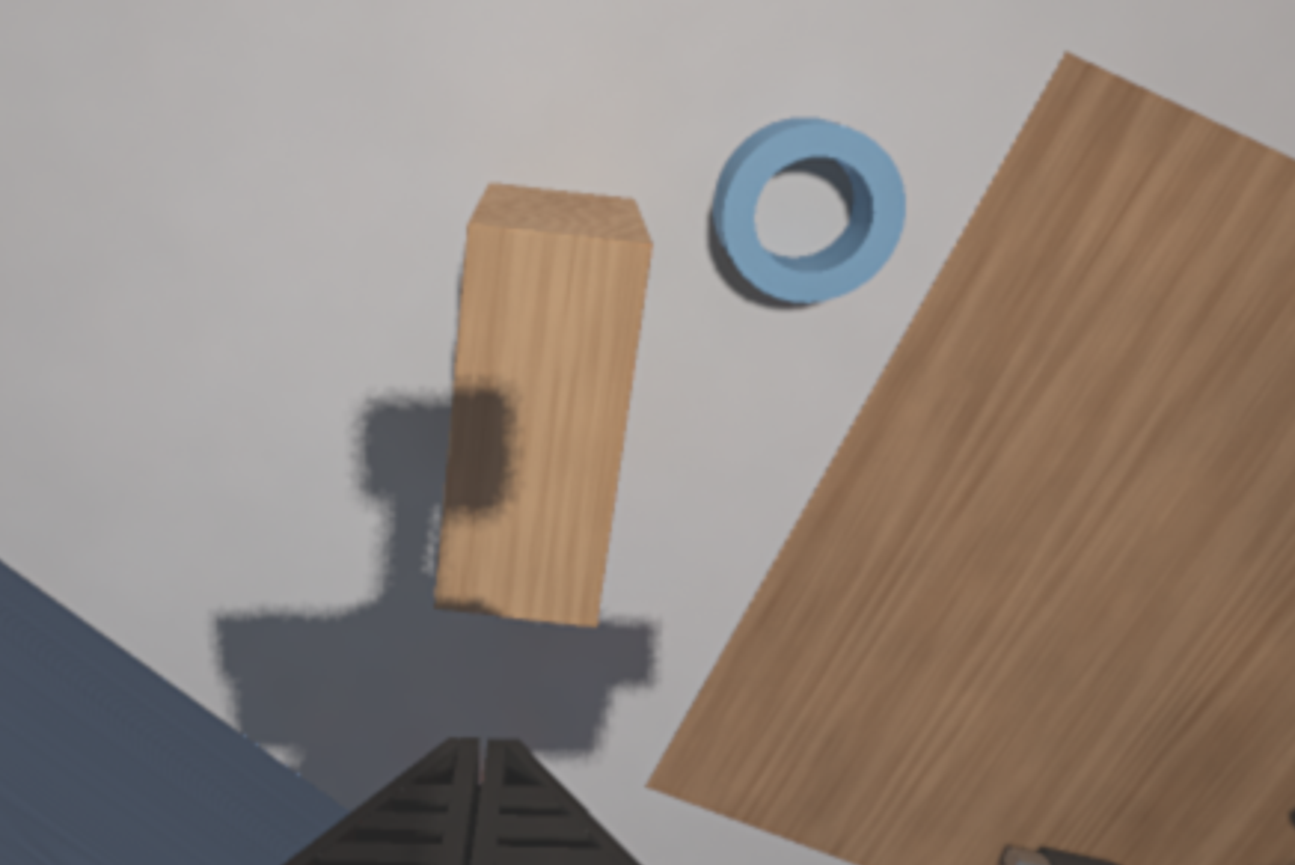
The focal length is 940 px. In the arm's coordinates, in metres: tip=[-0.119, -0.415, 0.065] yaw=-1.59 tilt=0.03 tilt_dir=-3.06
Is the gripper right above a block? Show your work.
Block: pixel (539, 402)
Spot straight below the gripper: (525, 414)
Error right in the picture ≈ 0.003 m
Error up in the picture ≈ 0.003 m
Picture right, in the arm's axes = (cos(yaw), sin(yaw)) = (cos(-1.59), sin(-1.59)) = (-0.019, -1.000)
Picture up, in the arm's axes = (-sin(yaw), cos(yaw)) = (1.000, -0.019)
Move = error right · picture right + error up · picture up = 0.003 · (-0.019, -1.000) + 0.003 · (1.000, -0.019) = (0.003, -0.003) m
Goal = tip + move = (-0.119, -0.415) + (0.003, -0.003) = (-0.116, -0.418) m
Length of the move = √(0.003² + (-0.003)²) = 0.004 m
Lined up (within 0.02 m)? 0.004 < 0.02, so yes
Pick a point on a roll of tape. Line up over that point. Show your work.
Roll of tape: pixel (847, 248)
Spot straight below the gripper: (525, 414)
Error right in the picture ≈ 0.088 m
Error up in the picture ≈ 0.031 m
Picture right, in the arm's axes = (cos(yaw), sin(yaw)) = (cos(-1.59), sin(-1.59)) = (-0.019, -1.000)
Picture up, in the arm's axes = (-sin(yaw), cos(yaw)) = (1.000, -0.019)
Move = error right · picture right + error up · picture up = 0.088 · (-0.019, -1.000) + 0.031 · (1.000, -0.019) = (0.029, -0.089) m
Goal = tip + move = (-0.119, -0.415) + (0.029, -0.089) = (-0.090, -0.504) m
Length of the move = √(0.029² + (-0.089)²) = 0.094 m
Lined up to begin with (within 0.02 m)? 0.094 ≥ 0.02, so no
